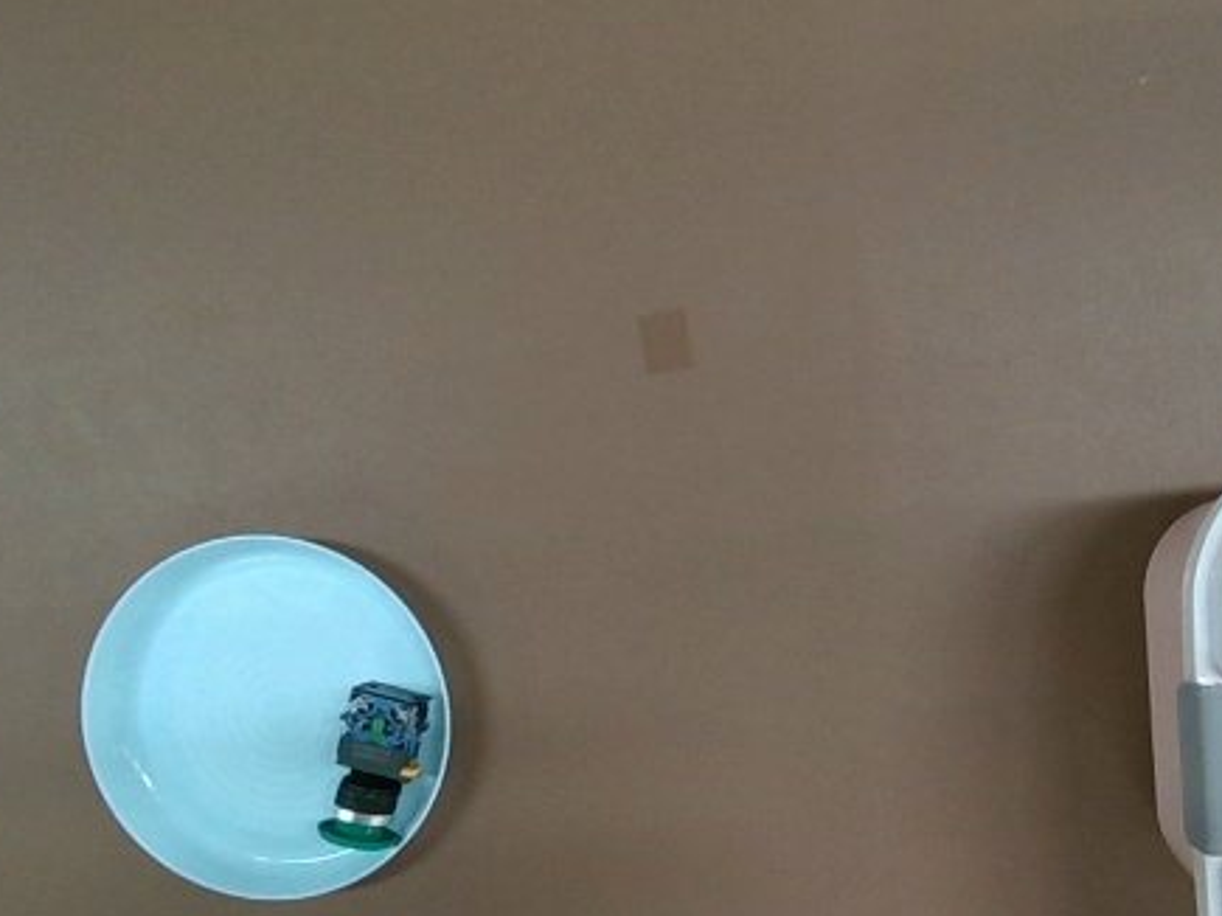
Does the light-blue plate have a width larger than 0.33 m? No.
How far off is the light-blue plate from whoever took this picture, in metres? A rough figure will do. Tell me briefly. It's about 0.55 m away.
